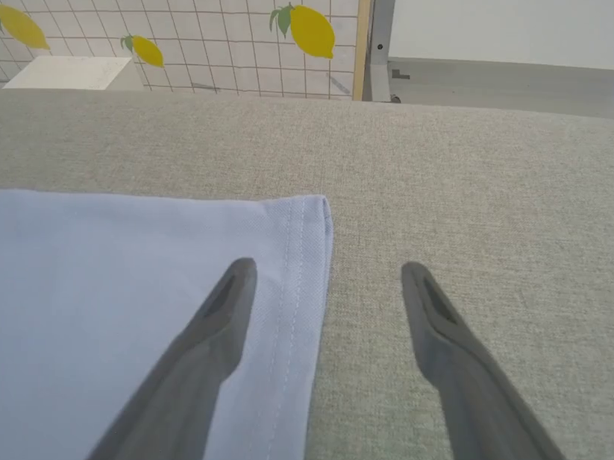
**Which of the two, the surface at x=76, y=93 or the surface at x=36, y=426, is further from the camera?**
Probably the surface at x=76, y=93.

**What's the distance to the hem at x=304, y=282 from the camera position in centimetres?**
About 15.3 cm from the camera.

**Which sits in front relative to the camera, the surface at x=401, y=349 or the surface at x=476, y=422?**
The surface at x=476, y=422, I think.

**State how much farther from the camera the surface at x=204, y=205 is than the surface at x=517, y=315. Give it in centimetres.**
3.8 cm, approximately.

